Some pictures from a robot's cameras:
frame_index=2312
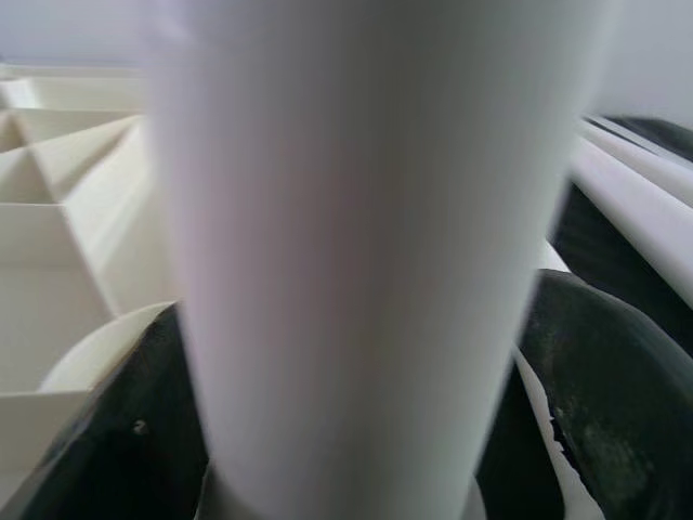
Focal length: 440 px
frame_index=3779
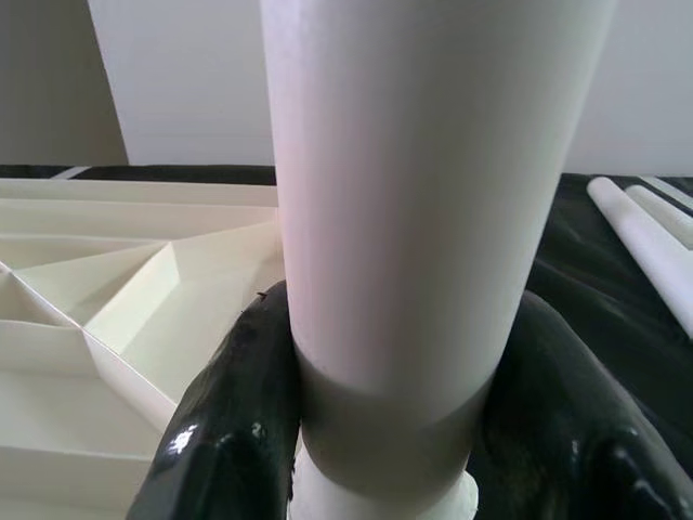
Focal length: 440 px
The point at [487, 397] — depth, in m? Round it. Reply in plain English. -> The depth is 0.07 m.
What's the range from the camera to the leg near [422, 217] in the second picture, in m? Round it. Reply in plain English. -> 0.05 m.
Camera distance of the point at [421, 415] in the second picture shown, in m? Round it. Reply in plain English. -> The camera is 0.06 m from the point at [421, 415] in the second picture shown.
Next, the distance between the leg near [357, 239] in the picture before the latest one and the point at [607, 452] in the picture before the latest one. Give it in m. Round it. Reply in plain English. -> roughly 0.05 m
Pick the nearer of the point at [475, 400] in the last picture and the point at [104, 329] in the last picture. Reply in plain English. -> The point at [475, 400] in the last picture is closer.
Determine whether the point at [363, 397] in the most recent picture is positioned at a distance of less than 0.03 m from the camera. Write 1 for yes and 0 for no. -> 0
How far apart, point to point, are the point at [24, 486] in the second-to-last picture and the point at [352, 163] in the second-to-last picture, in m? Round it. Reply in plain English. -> About 0.05 m.
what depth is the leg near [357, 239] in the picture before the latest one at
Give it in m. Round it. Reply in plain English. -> The depth is 0.05 m.
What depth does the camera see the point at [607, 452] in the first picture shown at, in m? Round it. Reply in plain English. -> 0.06 m or so.
